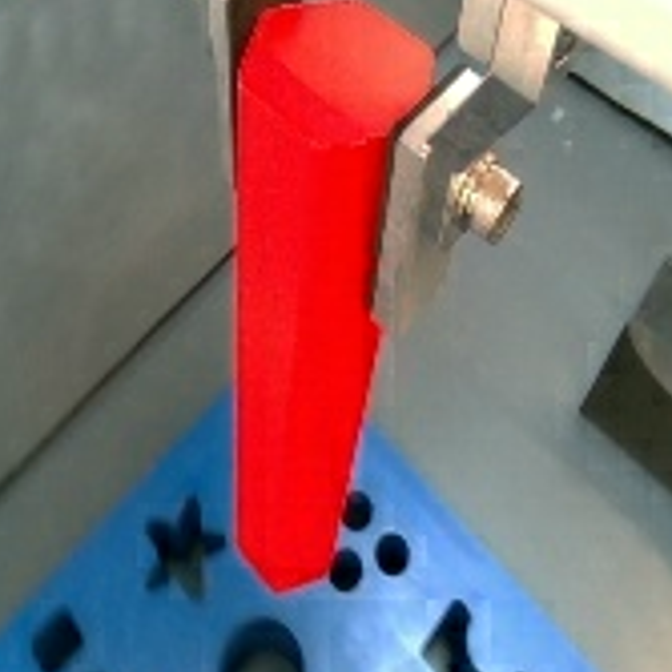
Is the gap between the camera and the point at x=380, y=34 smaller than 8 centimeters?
no
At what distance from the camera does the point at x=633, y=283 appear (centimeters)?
50.3
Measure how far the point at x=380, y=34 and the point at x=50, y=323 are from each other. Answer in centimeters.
34.1
